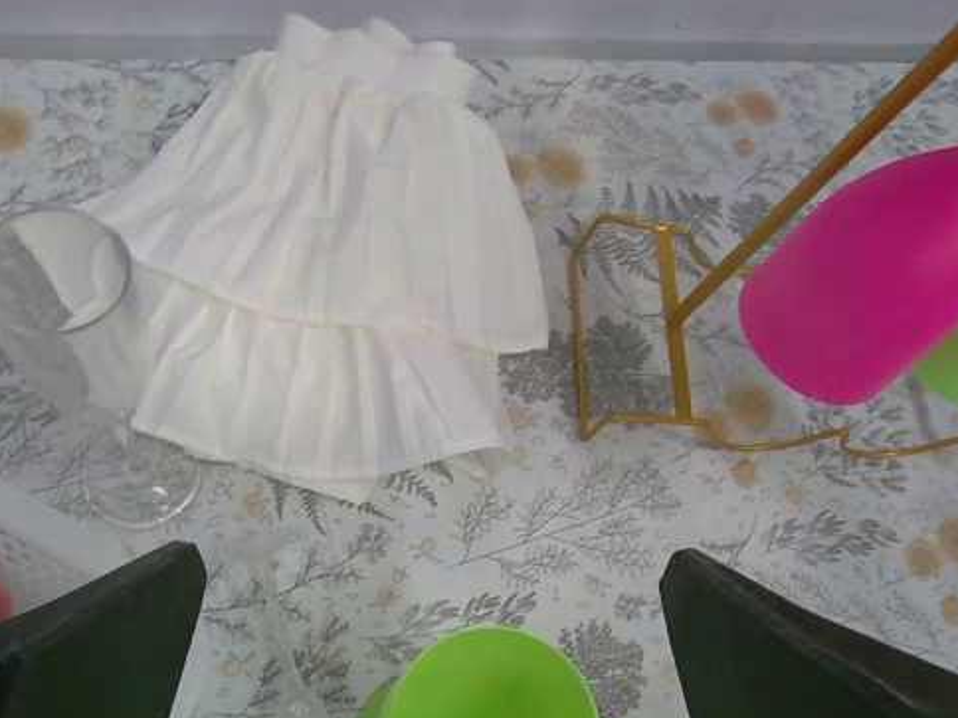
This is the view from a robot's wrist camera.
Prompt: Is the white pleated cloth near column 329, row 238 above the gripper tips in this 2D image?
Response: yes

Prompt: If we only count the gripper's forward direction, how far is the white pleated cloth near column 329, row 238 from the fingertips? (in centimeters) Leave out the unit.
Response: 33.6

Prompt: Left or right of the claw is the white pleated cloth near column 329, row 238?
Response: left

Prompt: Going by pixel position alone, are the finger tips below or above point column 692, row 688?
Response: above

